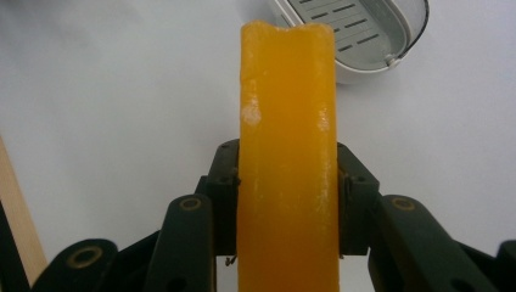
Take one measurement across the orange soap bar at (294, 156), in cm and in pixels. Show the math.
Actual size ≈ 2.9 cm
Edge pixels: (239, 156), (336, 156)
Size in the image = 336 - 239 = 97 px
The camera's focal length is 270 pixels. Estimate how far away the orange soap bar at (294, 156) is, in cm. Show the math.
Distance = focal length × actual size / size in the image = 270 × 2.9 / 97 = 8.1 cm
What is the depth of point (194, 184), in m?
0.215
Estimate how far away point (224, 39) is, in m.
0.241
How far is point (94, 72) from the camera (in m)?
0.235
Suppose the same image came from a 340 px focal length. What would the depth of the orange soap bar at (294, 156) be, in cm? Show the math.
Distance = focal length × actual size / size in the image = 340 × 2.9 / 97 = 10.2 cm
